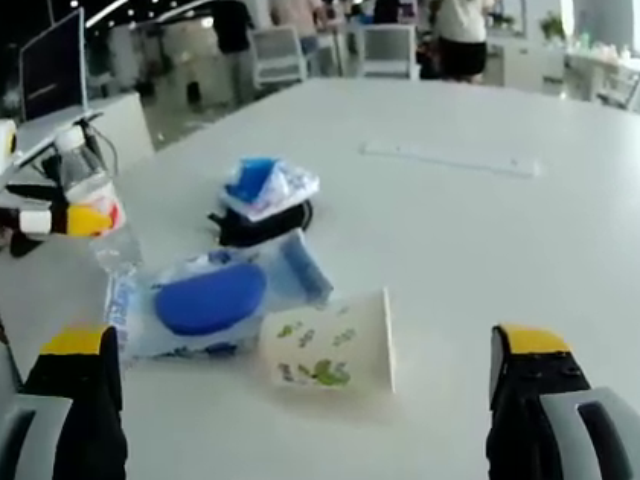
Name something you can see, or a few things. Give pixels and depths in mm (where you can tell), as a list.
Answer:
- bottle (93, 194): 259 mm
- printed paper cup (329, 343): 182 mm
- white table (601, 229)
- blue wipes pack (208, 299): 278 mm
- blue-and-white packet (262, 183): 368 mm
- thin white strip (448, 156): 473 mm

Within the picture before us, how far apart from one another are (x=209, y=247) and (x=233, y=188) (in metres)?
0.10

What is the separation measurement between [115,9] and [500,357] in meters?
5.95

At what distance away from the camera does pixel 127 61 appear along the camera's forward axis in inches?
154.53

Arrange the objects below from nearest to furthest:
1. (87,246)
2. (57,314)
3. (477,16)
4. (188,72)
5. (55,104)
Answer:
(57,314) → (87,246) → (55,104) → (477,16) → (188,72)

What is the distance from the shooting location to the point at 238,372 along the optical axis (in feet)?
0.75

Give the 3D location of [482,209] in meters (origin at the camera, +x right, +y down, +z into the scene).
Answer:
(0.196, -0.031, 0.355)

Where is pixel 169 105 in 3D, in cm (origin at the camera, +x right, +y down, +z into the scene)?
(-236.7, -205.4, 437.1)

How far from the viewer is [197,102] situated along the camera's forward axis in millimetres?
4374

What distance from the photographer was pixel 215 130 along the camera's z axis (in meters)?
0.72

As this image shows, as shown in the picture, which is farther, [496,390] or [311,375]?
[311,375]

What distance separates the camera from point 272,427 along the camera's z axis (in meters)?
0.19

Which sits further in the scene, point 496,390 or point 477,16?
point 477,16

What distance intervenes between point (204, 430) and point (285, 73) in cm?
280.7

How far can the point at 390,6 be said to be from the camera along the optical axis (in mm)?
2047

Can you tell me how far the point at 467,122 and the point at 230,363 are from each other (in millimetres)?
618

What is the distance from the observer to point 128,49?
12.684ft

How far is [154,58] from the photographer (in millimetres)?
4161
